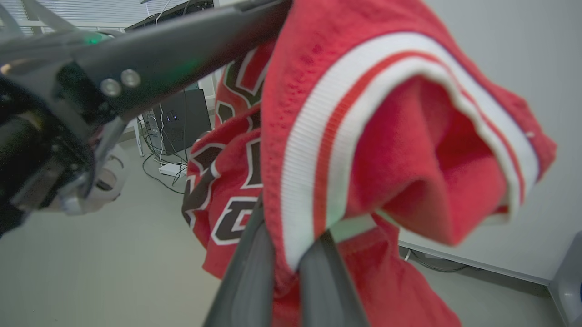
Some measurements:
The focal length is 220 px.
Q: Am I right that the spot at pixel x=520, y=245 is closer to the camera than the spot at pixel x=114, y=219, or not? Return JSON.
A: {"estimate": true}
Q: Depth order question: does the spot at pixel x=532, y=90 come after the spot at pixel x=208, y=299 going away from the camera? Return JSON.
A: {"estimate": false}
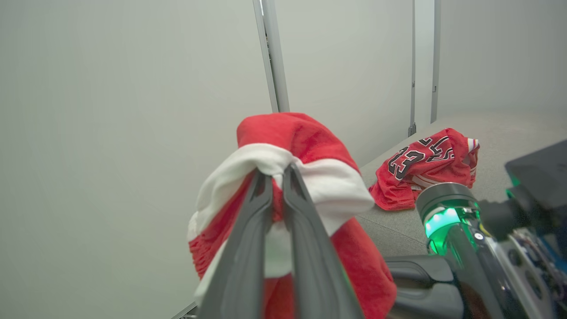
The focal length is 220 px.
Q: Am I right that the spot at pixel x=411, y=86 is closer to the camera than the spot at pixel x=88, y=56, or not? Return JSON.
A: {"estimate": false}
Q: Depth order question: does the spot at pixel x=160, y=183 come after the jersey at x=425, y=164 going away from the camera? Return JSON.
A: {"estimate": true}
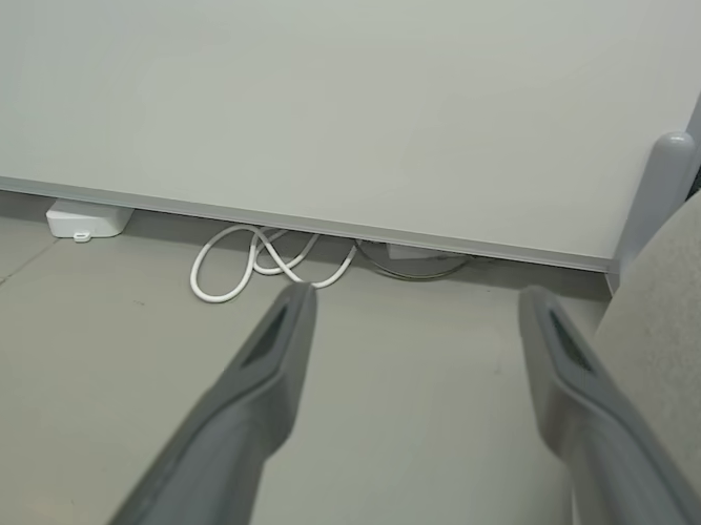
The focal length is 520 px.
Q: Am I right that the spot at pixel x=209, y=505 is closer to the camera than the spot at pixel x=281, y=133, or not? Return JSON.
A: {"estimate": true}
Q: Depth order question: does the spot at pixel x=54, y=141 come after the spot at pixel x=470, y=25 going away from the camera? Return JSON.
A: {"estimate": true}
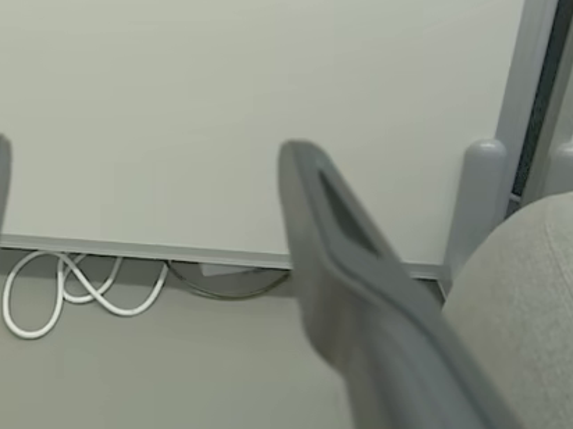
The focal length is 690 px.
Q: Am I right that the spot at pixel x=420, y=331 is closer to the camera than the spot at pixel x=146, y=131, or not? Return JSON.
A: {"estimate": true}
